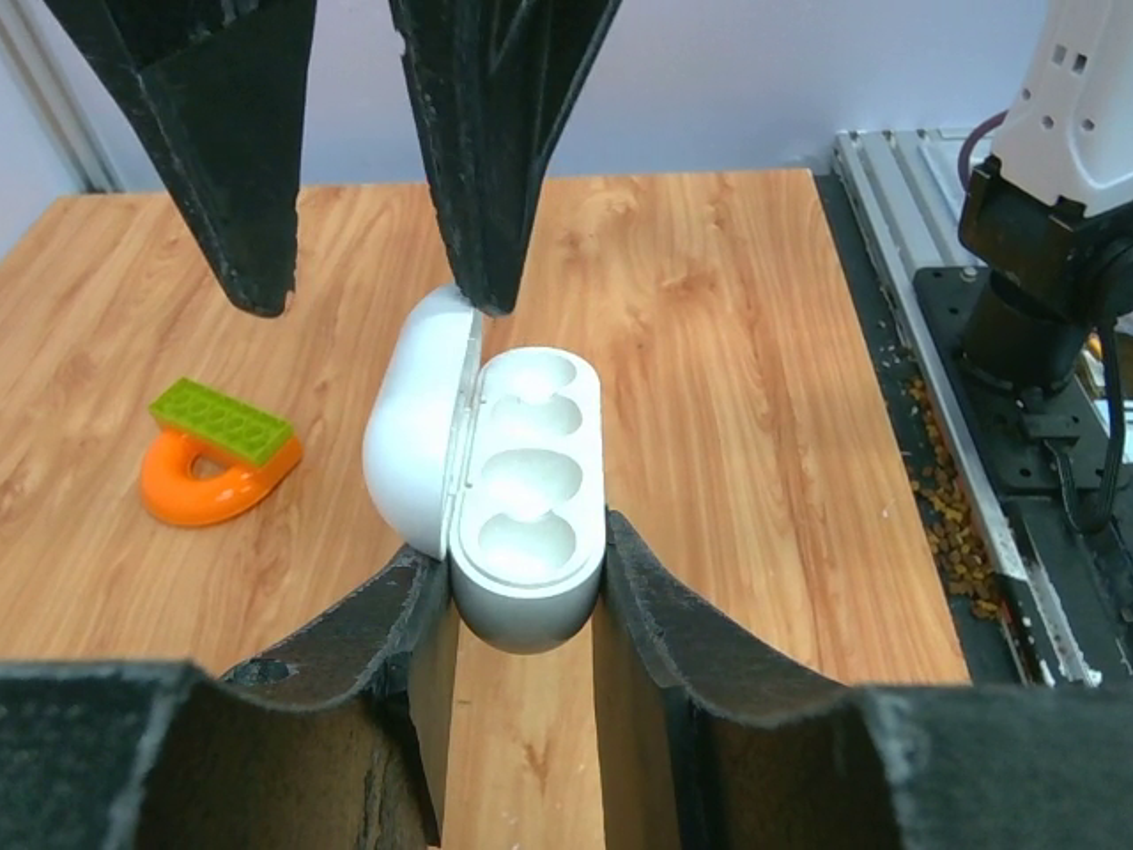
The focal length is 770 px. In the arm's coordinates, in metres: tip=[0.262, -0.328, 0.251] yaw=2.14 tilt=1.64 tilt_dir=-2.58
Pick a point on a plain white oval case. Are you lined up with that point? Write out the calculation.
Plain white oval case: pixel (484, 434)
Spot straight below the gripper: (530, 521)
Error right in the image: about -0.004 m
Error up in the image: about -0.005 m (measured in the arm's xy plane; from this camera angle, the point appears above the landing spot)
Image right, in the arm's axes = (cos(yaw), sin(yaw)) = (cos(2.14), sin(2.14)) = (-0.539, 0.842)
Image up, in the arm's axes = (-sin(yaw), cos(yaw)) = (-0.842, -0.539)
Move = error right * image right + error up * image up = -0.004 * (-0.539, 0.842) + (-0.005) * (-0.842, -0.539) = (0.006, -0.001) m
Goal = tip + move = (0.262, -0.328) + (0.006, -0.001) = (0.268, -0.329) m
Length of the move = sqrt(0.006^2 + (-0.001)^2) = 0.006 m
Lined up (within 0.02 m)? 0.006 < 0.02, so yes
